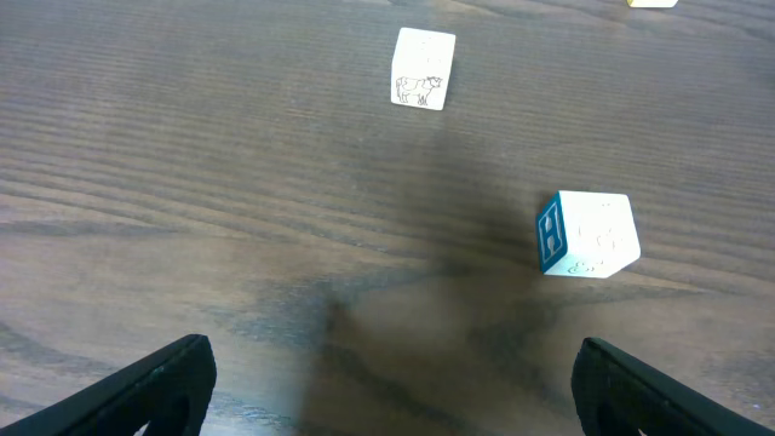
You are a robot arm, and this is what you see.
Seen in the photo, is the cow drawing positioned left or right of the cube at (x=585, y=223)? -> Left.
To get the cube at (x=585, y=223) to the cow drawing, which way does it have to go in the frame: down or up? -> Up.
